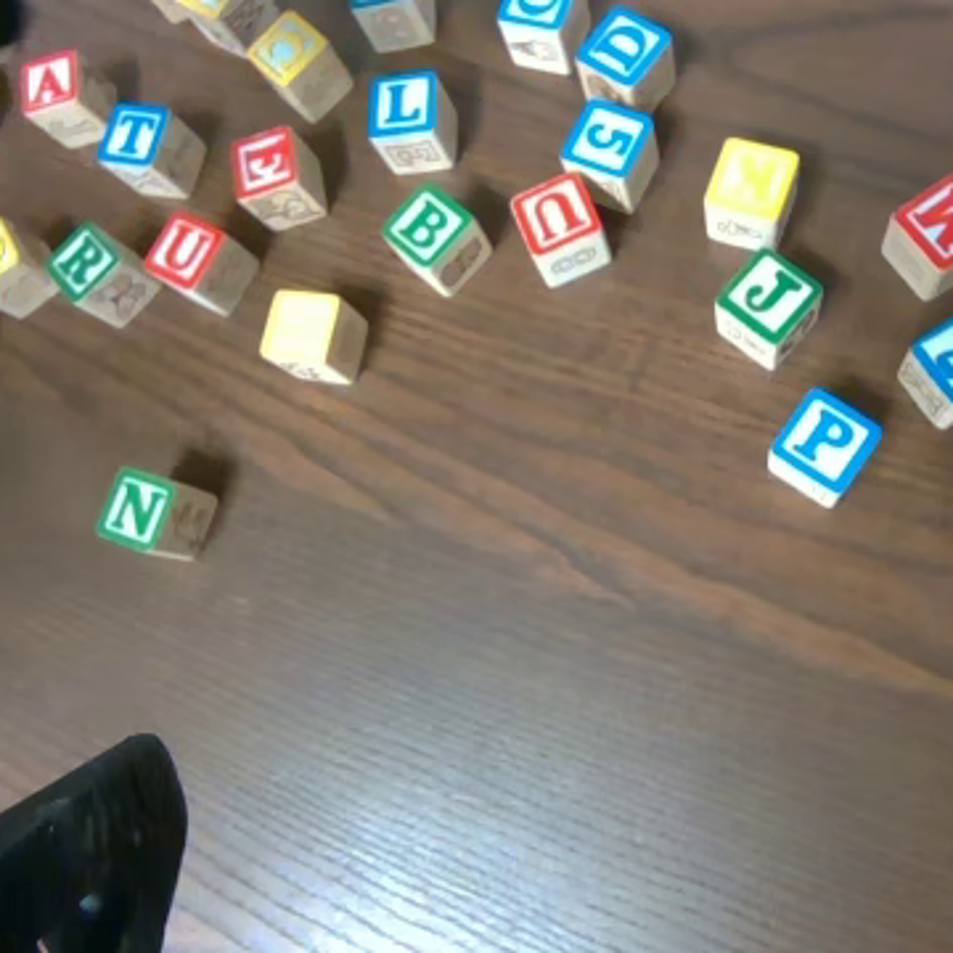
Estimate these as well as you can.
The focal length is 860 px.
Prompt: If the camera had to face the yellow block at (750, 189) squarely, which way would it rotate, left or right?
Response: right

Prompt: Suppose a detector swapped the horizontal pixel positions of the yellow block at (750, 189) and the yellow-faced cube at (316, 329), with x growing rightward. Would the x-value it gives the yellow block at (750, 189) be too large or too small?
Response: too small

